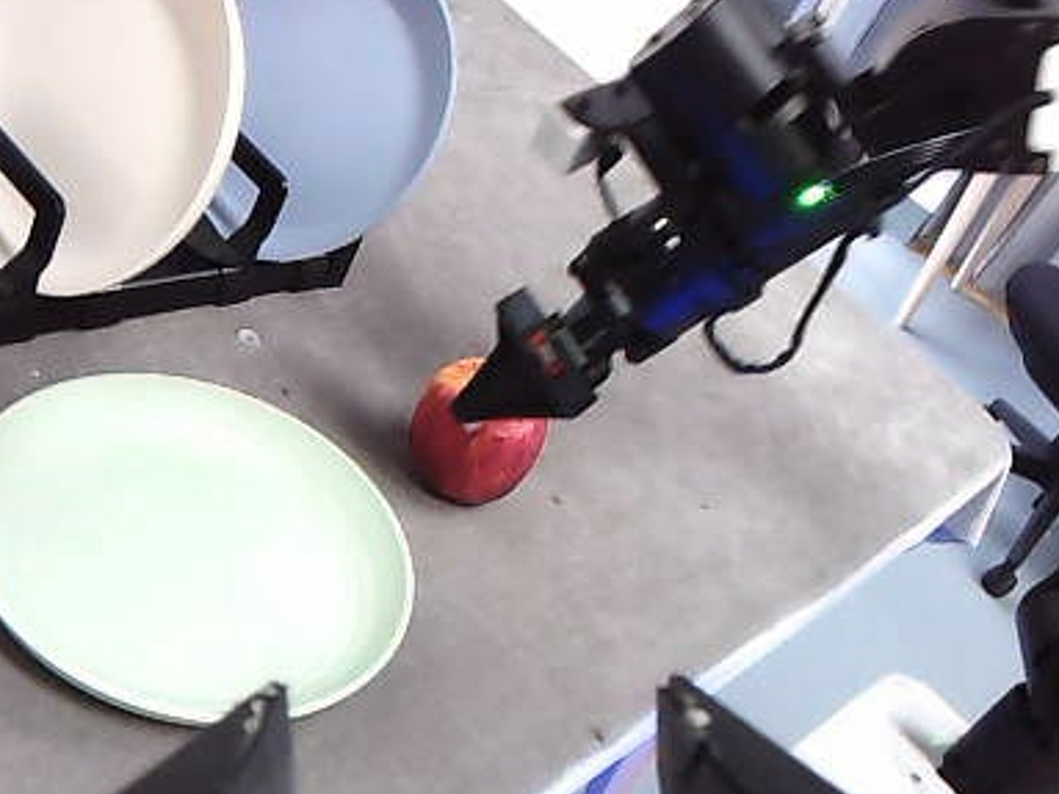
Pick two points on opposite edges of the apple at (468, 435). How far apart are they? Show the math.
Real span ≈ 6.7 cm
Endpoints: (424, 395), (517, 481)
Apparent span = √((517 - 424)² + (481 - 395)²) = 127 px
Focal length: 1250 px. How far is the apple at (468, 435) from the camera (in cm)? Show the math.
Depth = focal length × real span / apparent span = 1250 × 6.7 / 127 = 65.9 cm
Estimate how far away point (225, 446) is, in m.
0.611
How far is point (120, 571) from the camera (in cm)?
53.8
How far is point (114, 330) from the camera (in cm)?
65.4
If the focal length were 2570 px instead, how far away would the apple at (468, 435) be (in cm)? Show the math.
Depth = focal length × real span / apparent span = 2570 × 6.7 / 127 = 135.6 cm
